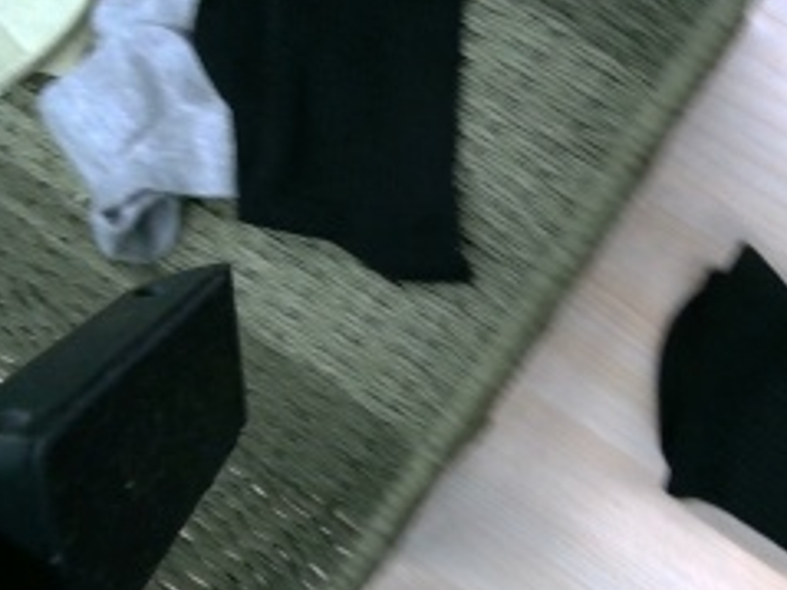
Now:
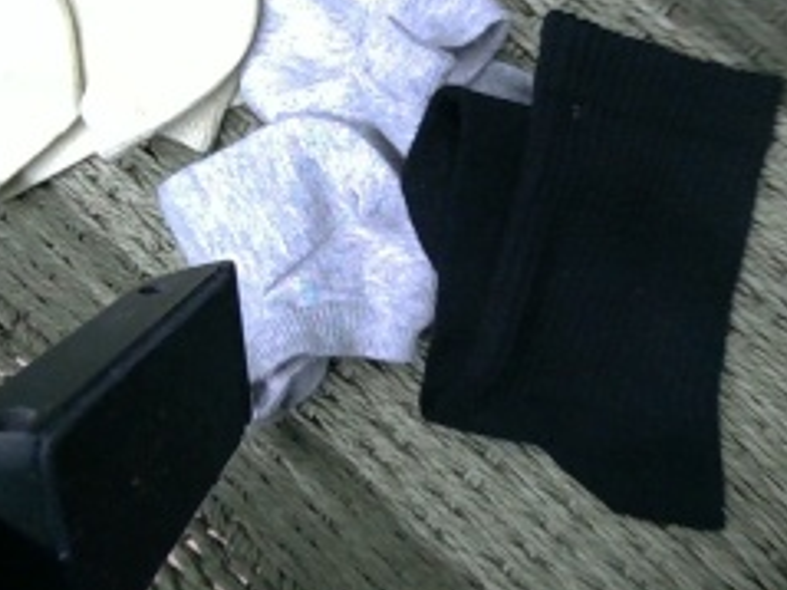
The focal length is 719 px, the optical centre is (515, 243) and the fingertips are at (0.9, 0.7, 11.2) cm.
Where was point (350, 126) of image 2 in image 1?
[163, 26]
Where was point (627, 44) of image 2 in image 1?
out of view
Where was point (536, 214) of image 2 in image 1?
[286, 54]
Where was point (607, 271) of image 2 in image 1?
[353, 98]
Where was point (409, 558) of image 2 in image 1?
[262, 359]
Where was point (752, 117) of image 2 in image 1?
out of view
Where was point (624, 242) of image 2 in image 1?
[361, 75]
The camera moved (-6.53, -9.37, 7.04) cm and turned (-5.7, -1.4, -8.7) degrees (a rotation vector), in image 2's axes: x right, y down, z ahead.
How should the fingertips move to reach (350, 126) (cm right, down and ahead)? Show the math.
In image 1: (163, 26)
Lens distortion: small
Without the rotation = (163, 26) rotated by (5.7, 1.4, 8.7) degrees = (214, -103)
Disparity in y = -103 - 126 = -229 px
Pixels from centre = -103 - 243 = -346 px
Depth = (focal length * move down - pixels from centre * move ahead) / disparity = (719 * (-9.37) - (-346) * 7.04) / (-229) = (-6737.03 - (-2435.84)) / (-229) = -4301.19 / (-229) = 18.8 cm
Right of the camera = (x - centre x) * depth / focal length = (350 - 515) * 18.8 / 719 = -4.3 cm
Down from the camera = (y - centre y) * depth / focal length = (126 - 243) * 18.8 / 719 = -3.1 cm
Offset = (right, down, depth) - fingertips = (-4.3, -3.1, 18.8) - (0.9, 0.7, 11.2) = (-5.2, -3.8, 7.6) cm
Between the fingers? no
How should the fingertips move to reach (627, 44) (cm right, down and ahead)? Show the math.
In image 1: out of view, so can't triangulate
Depth by eye ≈ 17.1 cm
Right of the camera = (x - centre x) * depth / focal length = (627 - 515) * 17.1 / 719 = 2.7 cm
Down from the camera = (y - centre y) * depth / focal length = (44 - 243) * 17.1 / 719 = -4.7 cm
Offset = (right, down, depth) - fingertips = (2.7, -4.7, 17.1) - (0.9, 0.7, 11.2) = (1.8, -5.4, 5.9) cm
Between the fingers? no
